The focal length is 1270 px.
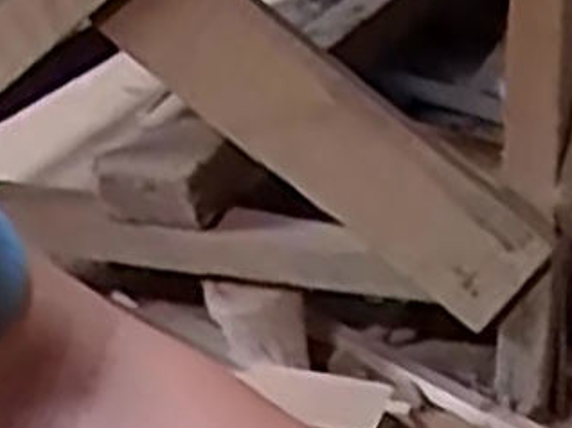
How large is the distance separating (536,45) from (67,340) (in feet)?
1.910

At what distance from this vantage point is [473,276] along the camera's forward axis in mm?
934

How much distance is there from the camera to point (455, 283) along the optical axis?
94.6 centimetres

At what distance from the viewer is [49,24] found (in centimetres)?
98.0

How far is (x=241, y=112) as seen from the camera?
3.152 feet

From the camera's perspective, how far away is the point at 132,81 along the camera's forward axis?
70.34 inches

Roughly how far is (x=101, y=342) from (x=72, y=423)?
2.5 cm

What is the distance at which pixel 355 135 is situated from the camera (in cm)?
93.8

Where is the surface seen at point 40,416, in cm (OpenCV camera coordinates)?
(-6.5, 5.4, 33.3)

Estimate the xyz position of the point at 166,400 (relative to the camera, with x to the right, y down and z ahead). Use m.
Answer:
(-0.033, 0.051, 0.346)

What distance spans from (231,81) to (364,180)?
0.405 feet

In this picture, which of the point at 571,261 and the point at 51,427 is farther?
the point at 571,261

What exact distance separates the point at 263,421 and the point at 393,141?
0.604 m

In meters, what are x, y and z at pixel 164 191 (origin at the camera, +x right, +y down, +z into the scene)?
(-0.100, -0.018, 1.047)

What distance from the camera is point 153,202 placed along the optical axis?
3.465 feet

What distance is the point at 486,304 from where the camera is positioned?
3.068 ft

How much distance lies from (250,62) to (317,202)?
119mm

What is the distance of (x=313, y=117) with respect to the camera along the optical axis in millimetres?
944

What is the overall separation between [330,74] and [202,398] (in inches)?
23.97
